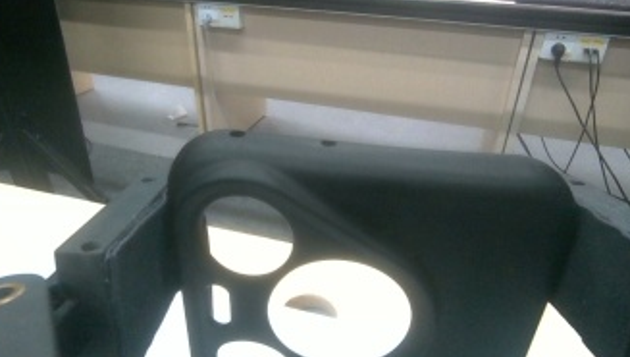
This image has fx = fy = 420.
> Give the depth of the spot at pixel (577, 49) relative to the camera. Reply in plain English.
Its depth is about 124.6 cm.
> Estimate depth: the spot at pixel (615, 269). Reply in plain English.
Roughly 7.4 cm from the viewpoint.
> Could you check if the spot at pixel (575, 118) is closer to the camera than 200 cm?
yes
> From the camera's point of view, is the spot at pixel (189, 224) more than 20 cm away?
no
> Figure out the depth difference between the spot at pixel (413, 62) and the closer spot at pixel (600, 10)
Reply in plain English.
55.0 cm behind.
